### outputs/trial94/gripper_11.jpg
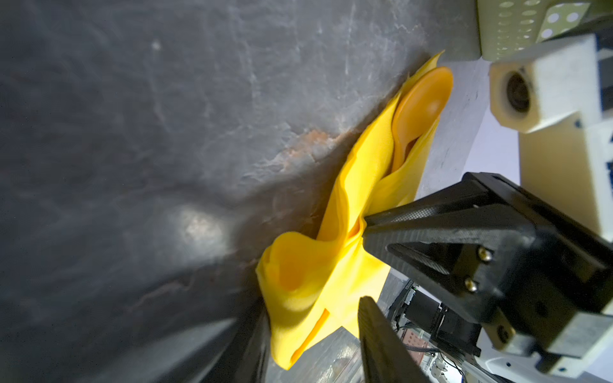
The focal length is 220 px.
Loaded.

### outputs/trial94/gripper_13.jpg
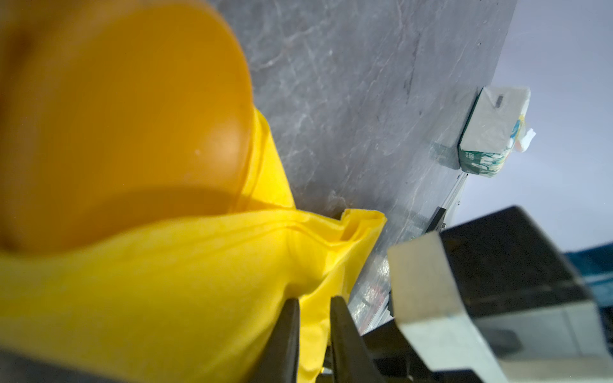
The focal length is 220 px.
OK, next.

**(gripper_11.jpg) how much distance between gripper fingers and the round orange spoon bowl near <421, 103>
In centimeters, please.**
~12.5 centimeters.

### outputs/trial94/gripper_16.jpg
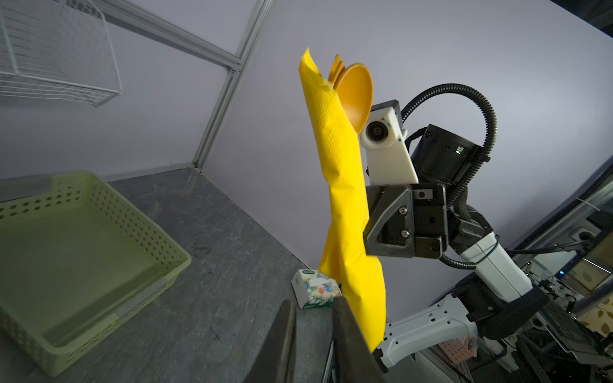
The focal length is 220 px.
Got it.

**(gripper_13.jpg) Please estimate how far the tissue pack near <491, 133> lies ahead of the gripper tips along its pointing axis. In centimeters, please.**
~22.4 centimeters.

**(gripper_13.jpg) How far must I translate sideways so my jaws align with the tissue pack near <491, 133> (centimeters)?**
Right: 24.5 centimeters.

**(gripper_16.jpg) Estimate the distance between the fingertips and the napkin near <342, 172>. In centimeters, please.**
~7.5 centimeters.

